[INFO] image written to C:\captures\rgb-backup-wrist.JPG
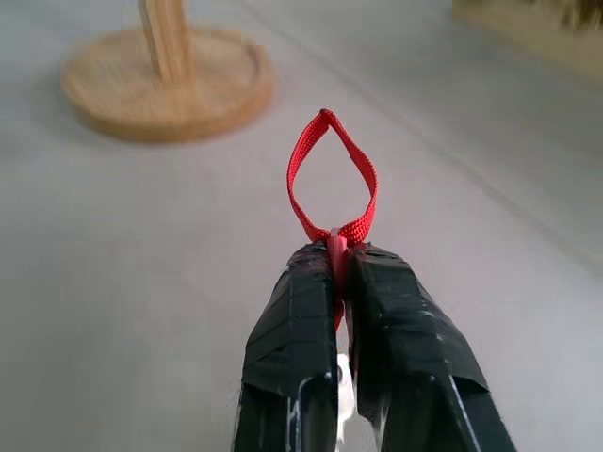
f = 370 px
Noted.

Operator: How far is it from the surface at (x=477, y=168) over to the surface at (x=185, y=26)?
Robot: Roughly 20.2 cm.
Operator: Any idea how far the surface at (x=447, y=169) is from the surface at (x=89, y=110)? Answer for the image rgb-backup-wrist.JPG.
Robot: Roughly 22.0 cm.
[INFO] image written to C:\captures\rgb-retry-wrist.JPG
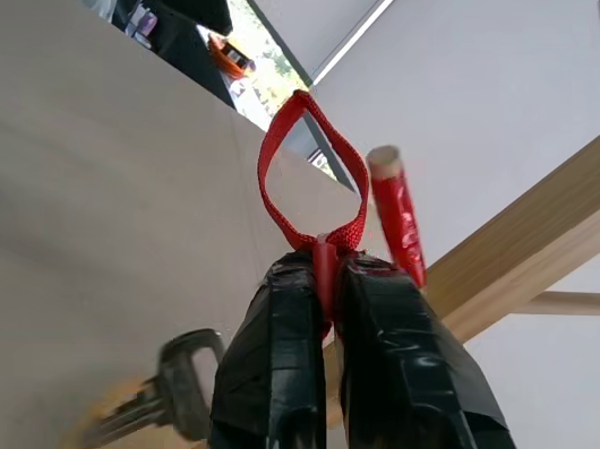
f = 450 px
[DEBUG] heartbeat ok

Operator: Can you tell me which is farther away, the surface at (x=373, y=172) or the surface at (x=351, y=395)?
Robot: The surface at (x=373, y=172).
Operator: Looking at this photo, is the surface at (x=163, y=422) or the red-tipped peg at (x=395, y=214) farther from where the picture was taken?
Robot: The surface at (x=163, y=422).
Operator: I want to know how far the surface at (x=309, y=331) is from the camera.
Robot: Roughly 6.6 cm.
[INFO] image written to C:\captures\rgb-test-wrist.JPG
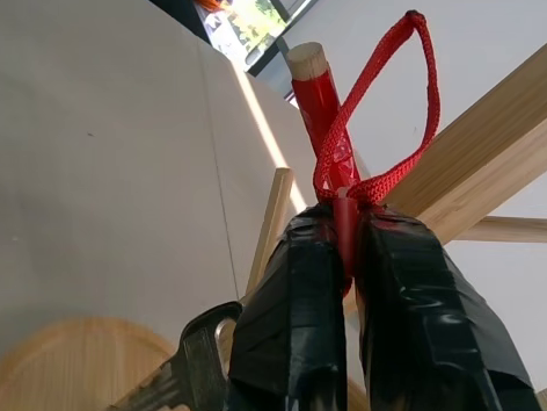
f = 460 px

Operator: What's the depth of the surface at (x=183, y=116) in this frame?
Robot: Roughly 46.5 cm.
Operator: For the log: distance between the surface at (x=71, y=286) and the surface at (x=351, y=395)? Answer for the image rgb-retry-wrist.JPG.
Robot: Roughly 22.4 cm.
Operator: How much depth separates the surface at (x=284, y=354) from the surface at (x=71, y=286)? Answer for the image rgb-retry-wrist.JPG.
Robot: Roughly 18.6 cm.
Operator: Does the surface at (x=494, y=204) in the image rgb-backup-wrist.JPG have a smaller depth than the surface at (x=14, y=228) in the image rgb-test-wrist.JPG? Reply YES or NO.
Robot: YES.
